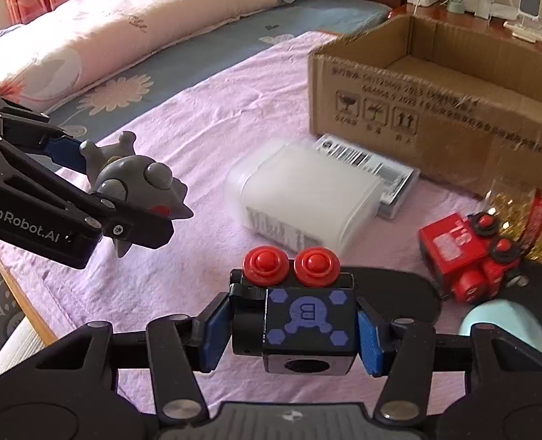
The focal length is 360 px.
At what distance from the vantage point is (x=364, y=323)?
0.368ft

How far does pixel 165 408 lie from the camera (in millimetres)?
58

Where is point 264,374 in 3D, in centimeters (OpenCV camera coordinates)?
(-0.4, 7.9, 17.8)

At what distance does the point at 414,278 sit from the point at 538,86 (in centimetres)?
35.5

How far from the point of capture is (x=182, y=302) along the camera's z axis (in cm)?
21.1

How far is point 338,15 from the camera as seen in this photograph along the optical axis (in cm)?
89.3

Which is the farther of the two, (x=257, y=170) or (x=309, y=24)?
(x=309, y=24)

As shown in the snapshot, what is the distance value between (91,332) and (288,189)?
0.151 metres

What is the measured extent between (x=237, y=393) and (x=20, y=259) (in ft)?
0.643

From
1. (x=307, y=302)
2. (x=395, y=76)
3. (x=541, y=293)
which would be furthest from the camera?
(x=395, y=76)

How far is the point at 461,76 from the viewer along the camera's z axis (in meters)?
0.398

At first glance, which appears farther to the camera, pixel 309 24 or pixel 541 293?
pixel 309 24

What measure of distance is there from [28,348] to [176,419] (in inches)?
11.01

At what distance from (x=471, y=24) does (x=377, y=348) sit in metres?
1.086

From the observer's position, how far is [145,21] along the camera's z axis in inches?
26.11

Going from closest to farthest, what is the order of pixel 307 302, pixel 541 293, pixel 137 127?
pixel 307 302 < pixel 541 293 < pixel 137 127

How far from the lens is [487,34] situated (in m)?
0.357

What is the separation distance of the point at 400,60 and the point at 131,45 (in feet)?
1.725

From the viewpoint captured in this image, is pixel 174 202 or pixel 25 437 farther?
pixel 174 202

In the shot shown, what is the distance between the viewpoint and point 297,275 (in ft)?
0.445

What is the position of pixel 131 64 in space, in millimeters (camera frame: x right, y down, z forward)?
(-297, -327, 691)

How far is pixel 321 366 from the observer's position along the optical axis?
121mm

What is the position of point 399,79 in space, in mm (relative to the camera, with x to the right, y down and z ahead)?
(90, -99, 236)
